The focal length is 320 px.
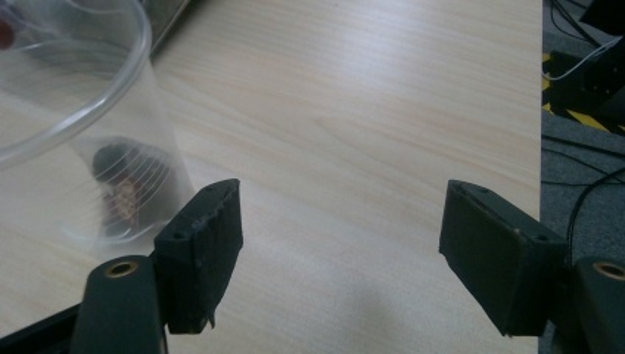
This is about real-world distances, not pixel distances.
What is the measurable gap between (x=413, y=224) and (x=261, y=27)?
17.3cm

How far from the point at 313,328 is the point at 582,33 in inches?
73.96

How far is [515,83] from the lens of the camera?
8.51 inches

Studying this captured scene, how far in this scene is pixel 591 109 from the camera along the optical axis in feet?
3.798

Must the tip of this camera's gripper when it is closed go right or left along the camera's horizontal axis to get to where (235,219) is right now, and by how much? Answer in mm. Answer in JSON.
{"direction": "left", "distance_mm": 31}

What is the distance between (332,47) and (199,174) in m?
0.128

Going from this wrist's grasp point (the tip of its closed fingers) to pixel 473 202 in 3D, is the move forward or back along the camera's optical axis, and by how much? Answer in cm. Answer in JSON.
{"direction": "back", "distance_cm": 2.9}

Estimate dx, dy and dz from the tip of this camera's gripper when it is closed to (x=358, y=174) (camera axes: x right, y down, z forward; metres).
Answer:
(0.016, -0.008, 0.060)

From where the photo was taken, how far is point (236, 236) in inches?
3.72

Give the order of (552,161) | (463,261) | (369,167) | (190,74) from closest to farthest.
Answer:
(463,261) < (369,167) < (190,74) < (552,161)

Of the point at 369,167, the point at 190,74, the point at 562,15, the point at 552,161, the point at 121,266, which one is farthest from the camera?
the point at 562,15

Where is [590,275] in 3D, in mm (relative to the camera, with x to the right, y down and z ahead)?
(53, 19, 60)

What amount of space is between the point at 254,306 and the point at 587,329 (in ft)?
0.371

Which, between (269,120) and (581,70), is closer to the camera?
(269,120)

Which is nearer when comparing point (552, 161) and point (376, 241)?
point (376, 241)

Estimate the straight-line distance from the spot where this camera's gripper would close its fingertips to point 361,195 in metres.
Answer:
0.057

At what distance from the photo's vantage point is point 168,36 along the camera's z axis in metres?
0.220

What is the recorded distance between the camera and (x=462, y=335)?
0.443ft

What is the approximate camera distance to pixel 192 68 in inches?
8.11

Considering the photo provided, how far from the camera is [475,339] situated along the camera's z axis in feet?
0.441

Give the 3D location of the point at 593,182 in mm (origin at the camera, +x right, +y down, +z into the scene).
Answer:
(894, 17, 1011)

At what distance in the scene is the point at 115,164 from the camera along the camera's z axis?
0.133 metres

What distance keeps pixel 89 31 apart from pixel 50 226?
98mm

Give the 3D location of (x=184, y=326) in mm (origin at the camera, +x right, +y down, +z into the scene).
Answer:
(-28, 33, 70)

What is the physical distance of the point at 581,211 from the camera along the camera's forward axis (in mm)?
956

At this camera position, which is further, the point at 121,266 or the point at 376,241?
the point at 376,241

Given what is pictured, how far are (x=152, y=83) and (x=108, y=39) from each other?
0.034 m
